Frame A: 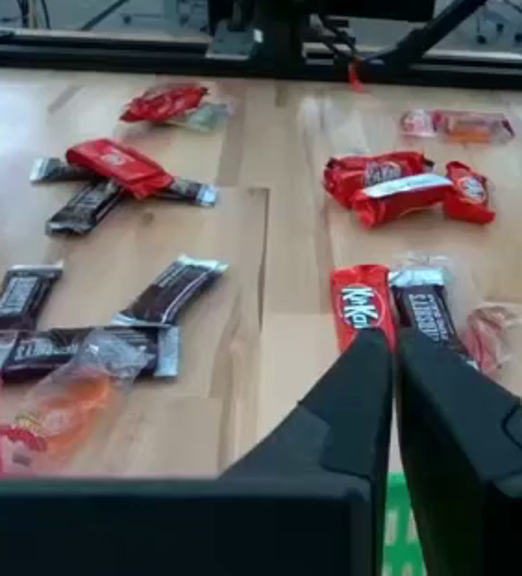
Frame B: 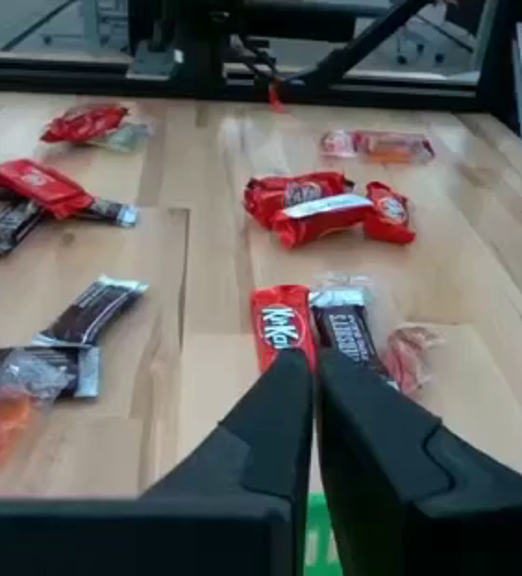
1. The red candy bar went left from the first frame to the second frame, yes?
yes
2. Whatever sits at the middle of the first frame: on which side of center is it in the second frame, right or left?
left
